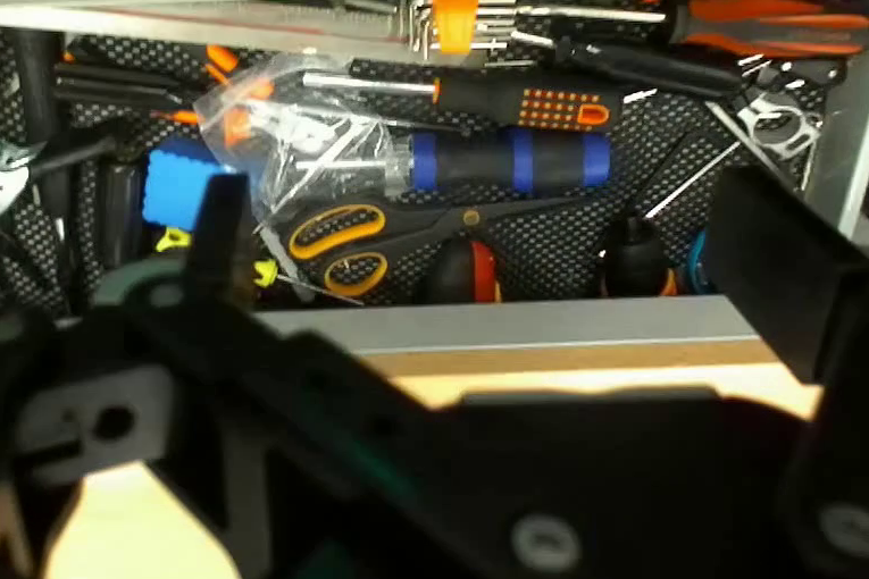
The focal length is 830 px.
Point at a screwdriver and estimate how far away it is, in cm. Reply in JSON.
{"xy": [565, 101], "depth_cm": 47.5}
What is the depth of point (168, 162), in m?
0.48
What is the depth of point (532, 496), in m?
0.07
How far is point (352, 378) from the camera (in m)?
0.09
